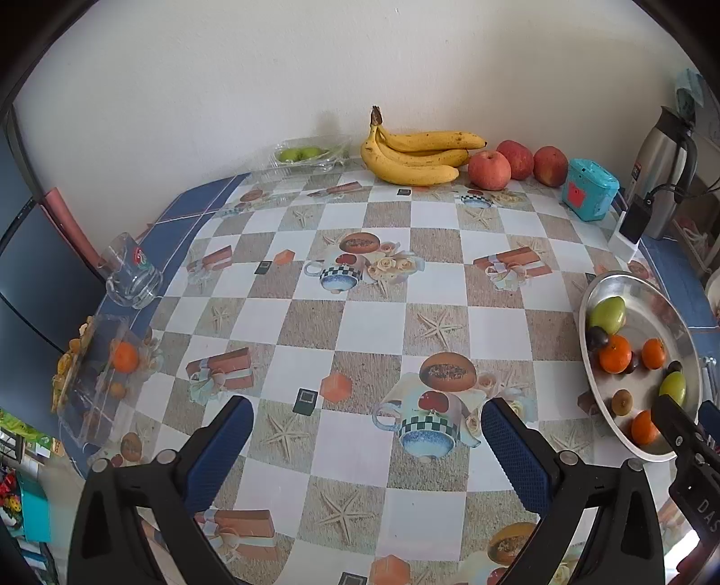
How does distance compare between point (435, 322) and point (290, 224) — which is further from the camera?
point (290, 224)

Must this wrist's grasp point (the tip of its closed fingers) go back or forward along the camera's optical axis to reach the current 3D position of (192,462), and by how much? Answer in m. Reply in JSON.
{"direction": "back", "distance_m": 0.068}

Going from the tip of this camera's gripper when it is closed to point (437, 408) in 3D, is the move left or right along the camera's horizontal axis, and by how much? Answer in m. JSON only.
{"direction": "right", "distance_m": 0.063}

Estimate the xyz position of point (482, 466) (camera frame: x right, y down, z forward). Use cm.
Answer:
(9.8, 12.4, 19.1)

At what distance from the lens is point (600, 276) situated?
23.5 centimetres

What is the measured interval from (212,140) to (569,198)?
771 mm

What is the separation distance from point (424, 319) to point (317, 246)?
0.179m

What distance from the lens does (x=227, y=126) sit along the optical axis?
473mm

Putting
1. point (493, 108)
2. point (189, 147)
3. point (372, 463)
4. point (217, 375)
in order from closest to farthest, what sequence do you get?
point (372, 463)
point (217, 375)
point (493, 108)
point (189, 147)

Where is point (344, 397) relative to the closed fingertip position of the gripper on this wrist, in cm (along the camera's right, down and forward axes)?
(-1.8, 3.8, 11.3)

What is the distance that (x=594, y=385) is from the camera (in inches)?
6.96

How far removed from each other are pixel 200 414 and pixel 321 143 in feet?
1.741

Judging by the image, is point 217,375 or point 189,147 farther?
point 189,147

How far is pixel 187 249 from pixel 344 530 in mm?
498

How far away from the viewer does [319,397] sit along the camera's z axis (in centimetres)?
24.7

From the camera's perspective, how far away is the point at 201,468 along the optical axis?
0.209ft

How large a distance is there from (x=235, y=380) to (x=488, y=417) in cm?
25.4

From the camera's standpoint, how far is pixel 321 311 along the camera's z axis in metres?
0.303

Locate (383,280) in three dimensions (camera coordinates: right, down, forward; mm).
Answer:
(21, -42, 314)

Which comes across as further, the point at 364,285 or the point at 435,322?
the point at 364,285

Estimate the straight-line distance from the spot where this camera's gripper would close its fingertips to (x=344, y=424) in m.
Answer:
0.117

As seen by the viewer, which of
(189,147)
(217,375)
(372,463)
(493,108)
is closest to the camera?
(372,463)

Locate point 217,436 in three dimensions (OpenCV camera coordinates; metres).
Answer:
(-0.049, 0.040, 0.077)

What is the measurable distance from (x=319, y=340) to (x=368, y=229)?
173 mm

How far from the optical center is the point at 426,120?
0.427 m

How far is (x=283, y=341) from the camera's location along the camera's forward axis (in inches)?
11.30

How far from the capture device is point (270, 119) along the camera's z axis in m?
0.461
